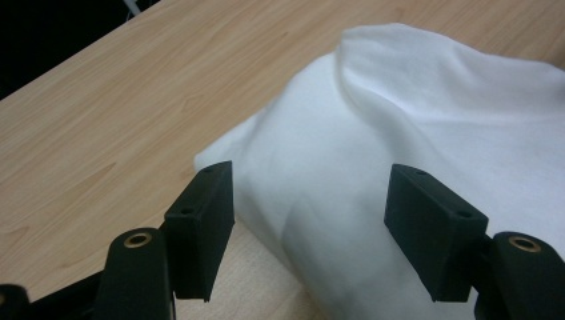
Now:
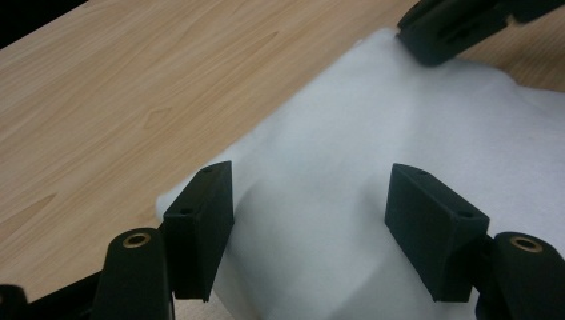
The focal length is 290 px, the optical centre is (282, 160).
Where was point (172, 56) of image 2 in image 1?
[202, 56]
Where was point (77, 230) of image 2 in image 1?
[134, 186]
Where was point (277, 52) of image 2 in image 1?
[287, 48]
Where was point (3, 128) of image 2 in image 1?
[71, 119]
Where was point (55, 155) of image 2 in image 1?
[113, 135]
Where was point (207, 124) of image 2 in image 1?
[232, 105]
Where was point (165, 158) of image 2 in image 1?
[200, 131]
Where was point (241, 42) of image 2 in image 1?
[258, 41]
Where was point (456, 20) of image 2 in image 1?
moved
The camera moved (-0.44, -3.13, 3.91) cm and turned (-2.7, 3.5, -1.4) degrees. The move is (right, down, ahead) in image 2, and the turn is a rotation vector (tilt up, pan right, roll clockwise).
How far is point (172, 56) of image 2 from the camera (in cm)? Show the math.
In image 1: (202, 56)
Lens distortion: small
Corrected for the turn = (202, 56) rotated by (2.7, -3.5, 1.4) degrees = (184, 36)
Parallax in y = 36 - 56 = -20 px
Pixels from centre = 36 - 160 = -124 px
Depth = (focal length × move down - pixels from centre × move ahead) / parallax = (290 × (-3.13) - (-124) × 3.91) / (-20) = (-907.7 - (-484.84)) / (-20) = -422.86 / (-20) = 21.1 cm
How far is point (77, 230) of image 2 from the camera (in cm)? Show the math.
In image 1: (134, 186)
Lens distortion: small
Corrected for the turn = (134, 186) rotated by (2.7, -3.5, 1.4) degrees = (111, 169)
Parallax in y = 169 - 230 = -61 px
Pixels from centre = 169 - 160 = 9 px
Depth = (focal length × move down - pixels from centre × move ahead) / parallax = (290 × (-3.13) - 9 × 3.91) / (-61) = (-907.7 - 35.19) / (-61) = -942.89 / (-61) = 15.5 cm
